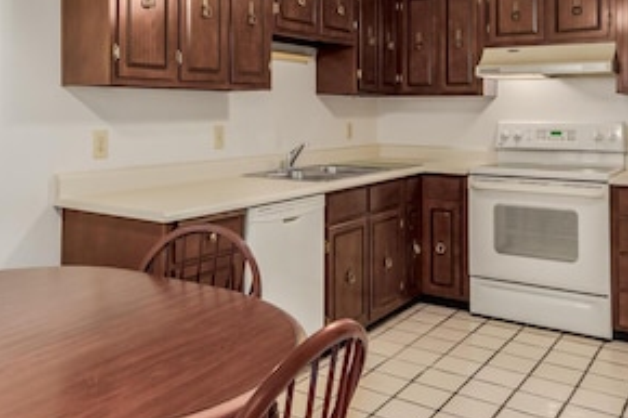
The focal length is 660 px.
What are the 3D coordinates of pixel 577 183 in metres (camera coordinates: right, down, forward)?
(1.41, -0.16, 3.73)

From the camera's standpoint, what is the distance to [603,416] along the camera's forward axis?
2937 mm

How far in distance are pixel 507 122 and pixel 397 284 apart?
52.5 inches

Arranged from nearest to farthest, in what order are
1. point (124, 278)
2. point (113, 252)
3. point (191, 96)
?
1. point (124, 278)
2. point (113, 252)
3. point (191, 96)

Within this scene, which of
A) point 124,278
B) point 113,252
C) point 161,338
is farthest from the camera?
point 113,252

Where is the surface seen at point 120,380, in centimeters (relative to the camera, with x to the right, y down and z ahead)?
(-36, 31, 124)

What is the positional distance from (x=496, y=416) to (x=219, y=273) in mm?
1258

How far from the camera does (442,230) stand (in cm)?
425

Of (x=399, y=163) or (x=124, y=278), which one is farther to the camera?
(x=399, y=163)

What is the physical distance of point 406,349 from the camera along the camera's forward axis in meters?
3.62

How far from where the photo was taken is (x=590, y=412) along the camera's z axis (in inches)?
117

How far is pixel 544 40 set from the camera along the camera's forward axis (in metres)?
4.05

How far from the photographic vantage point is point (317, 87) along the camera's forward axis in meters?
4.25

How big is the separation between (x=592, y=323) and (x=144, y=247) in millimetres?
2564

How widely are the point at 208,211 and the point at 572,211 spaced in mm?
2194

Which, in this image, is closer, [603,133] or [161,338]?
[161,338]

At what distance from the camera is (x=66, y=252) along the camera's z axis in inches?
107

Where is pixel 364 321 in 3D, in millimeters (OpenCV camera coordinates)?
(264, 597, 3800)

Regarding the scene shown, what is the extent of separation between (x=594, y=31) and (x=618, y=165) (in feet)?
2.73

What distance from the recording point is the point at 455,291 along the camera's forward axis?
4.27 metres

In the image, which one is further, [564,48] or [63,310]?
[564,48]

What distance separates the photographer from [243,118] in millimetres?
3644

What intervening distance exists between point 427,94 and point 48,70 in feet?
8.87
